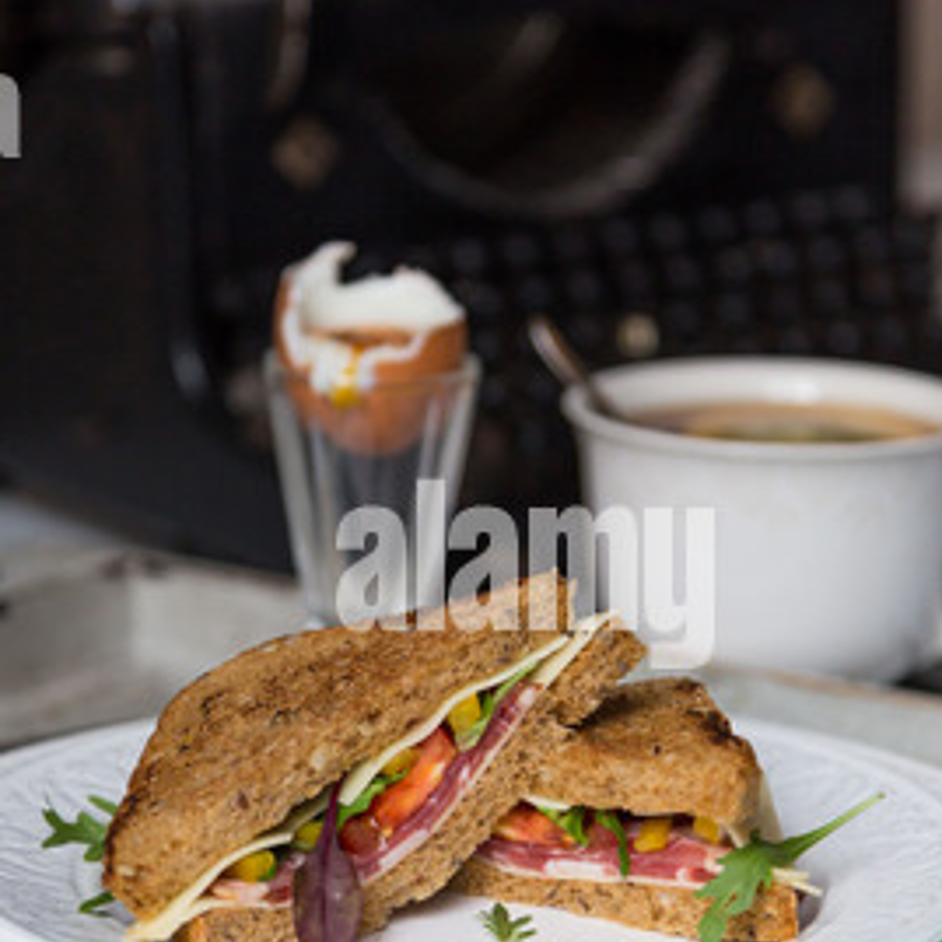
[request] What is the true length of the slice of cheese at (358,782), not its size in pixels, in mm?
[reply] Probably 134 mm.
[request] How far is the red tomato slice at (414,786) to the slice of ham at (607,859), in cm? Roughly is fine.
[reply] 5 cm
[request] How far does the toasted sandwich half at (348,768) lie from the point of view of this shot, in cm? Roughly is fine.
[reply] Its depth is about 90 cm.
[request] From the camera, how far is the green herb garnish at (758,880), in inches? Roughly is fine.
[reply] The green herb garnish at (758,880) sits about 35 in away.
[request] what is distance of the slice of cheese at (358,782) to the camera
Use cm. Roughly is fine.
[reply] Roughly 90 cm.
